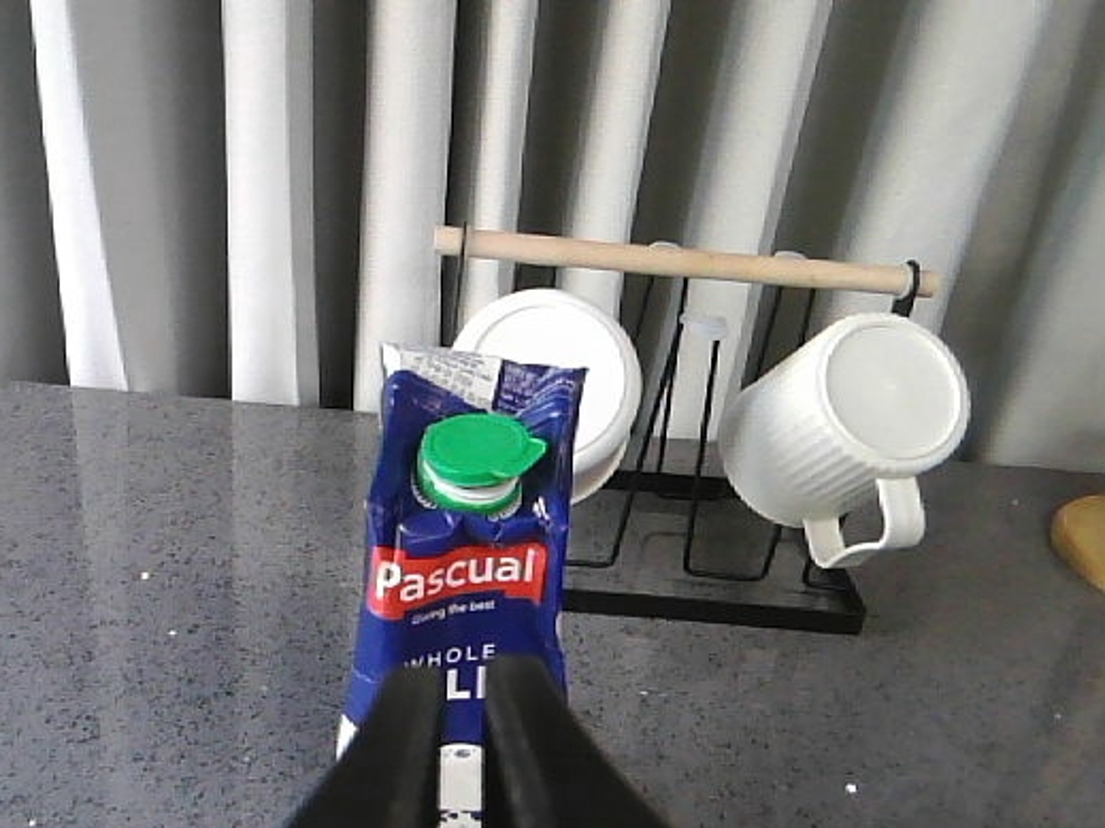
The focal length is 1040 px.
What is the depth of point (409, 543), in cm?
27.8
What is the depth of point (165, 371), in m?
0.707
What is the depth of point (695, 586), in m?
0.568
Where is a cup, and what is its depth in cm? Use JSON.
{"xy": [863, 409], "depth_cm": 45.8}
